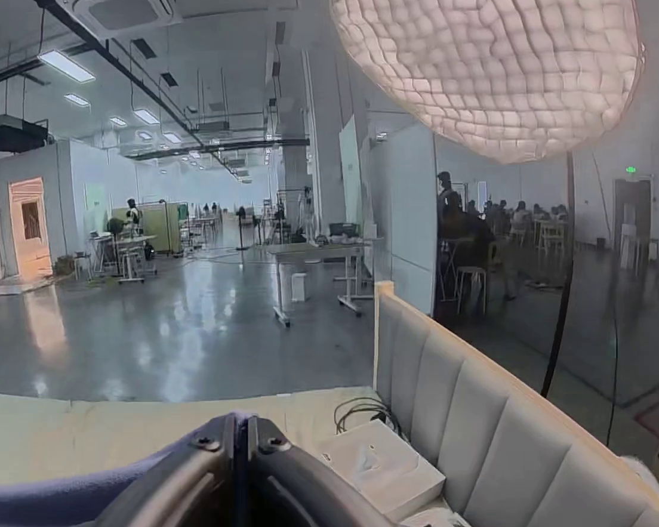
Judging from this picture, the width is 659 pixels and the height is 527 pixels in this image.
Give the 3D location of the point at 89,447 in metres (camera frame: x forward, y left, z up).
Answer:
(0.724, 0.677, -0.556)

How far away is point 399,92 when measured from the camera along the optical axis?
38.37 inches

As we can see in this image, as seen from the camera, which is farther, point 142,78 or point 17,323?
point 142,78

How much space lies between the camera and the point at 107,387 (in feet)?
6.16

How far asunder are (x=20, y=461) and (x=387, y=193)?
375.8 cm

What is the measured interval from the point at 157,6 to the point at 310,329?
137.09 inches

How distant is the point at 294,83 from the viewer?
6.65m

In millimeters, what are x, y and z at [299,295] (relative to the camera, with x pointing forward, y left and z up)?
(3985, 349, -378)

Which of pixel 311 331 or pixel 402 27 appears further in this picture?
pixel 311 331

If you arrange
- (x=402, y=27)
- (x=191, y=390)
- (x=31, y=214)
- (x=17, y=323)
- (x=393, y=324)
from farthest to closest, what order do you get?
(x=31, y=214), (x=17, y=323), (x=191, y=390), (x=393, y=324), (x=402, y=27)

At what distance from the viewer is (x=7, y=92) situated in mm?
4127

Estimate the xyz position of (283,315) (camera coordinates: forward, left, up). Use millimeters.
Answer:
(3329, 444, -514)

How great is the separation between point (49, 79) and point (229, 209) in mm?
5006

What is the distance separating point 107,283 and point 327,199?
4.21m

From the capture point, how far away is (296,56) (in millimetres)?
6170

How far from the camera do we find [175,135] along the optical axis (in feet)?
21.87

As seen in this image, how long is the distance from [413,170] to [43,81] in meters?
7.43

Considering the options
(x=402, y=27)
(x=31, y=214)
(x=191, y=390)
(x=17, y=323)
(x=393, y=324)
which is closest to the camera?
(x=402, y=27)

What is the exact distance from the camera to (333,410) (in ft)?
3.48

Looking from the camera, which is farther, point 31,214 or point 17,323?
point 31,214

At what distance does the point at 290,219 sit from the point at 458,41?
20.861ft

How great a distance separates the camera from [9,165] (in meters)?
4.87

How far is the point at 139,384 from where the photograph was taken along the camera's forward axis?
1978 mm
